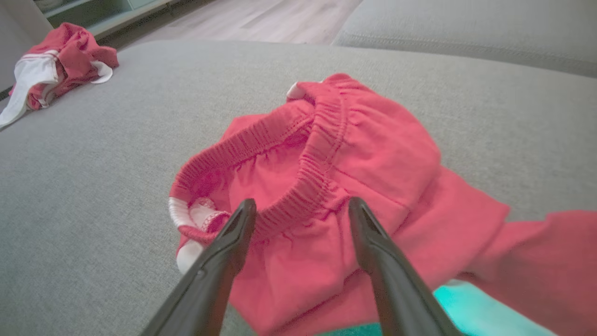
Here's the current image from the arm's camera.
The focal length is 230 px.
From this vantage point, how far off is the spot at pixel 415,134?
Relative to the camera, the spot at pixel 415,134 sits at a depth of 12.4 cm.
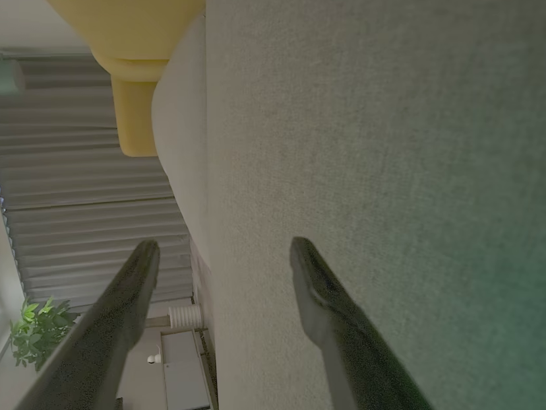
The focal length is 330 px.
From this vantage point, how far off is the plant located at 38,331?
Relative to the camera, the plant located at 38,331 sits at a depth of 273.5 cm.
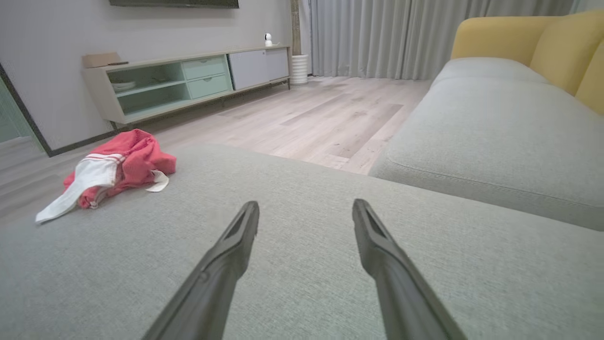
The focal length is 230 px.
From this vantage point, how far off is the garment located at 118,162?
Relative to the camera, the garment located at 118,162 sits at a depth of 37.1 cm.
